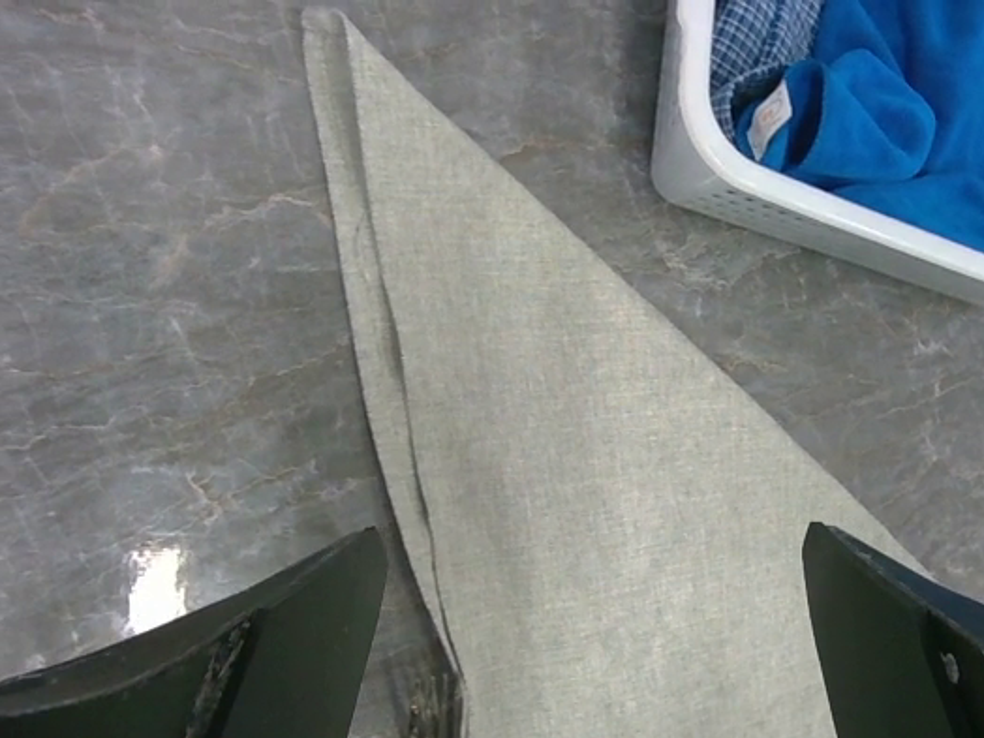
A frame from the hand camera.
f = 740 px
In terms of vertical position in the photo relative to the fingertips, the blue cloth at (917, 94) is further up.
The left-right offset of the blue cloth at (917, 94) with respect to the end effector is 169 millimeters to the right.
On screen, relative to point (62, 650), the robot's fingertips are higher.
